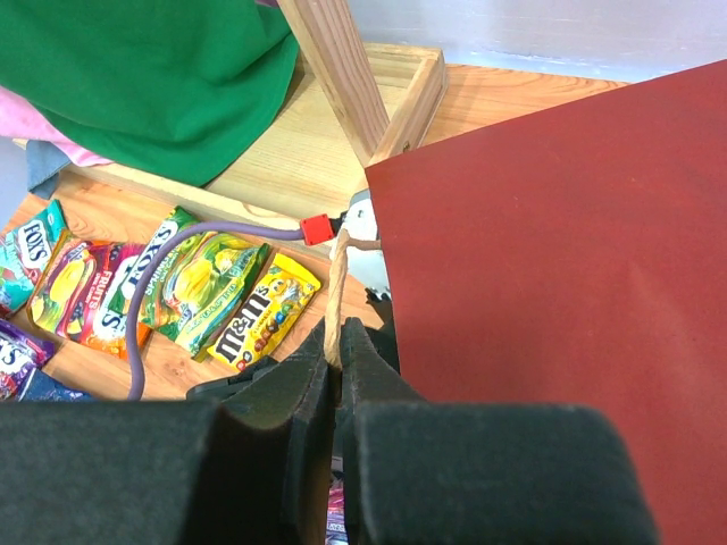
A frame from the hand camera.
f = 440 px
How far is the spot at 568,372 from the spot at 675,393 in cm? Round it. Use a full sentence.
Answer: Measured in 3D, the distance from the spot at 568,372 to the spot at 675,393 is 4 cm.
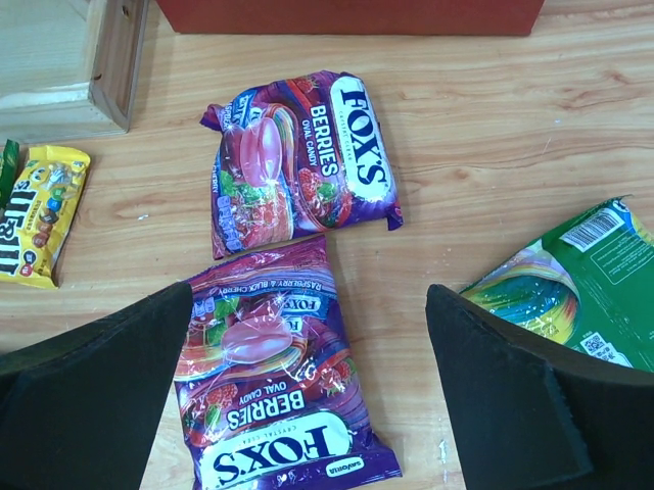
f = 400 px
How far is the spot at 626,250 from the spot at 44,384 in cm? Round it. Use a full sentence.
Answer: Measured in 3D, the distance from the spot at 626,250 to the spot at 44,384 is 29 cm.
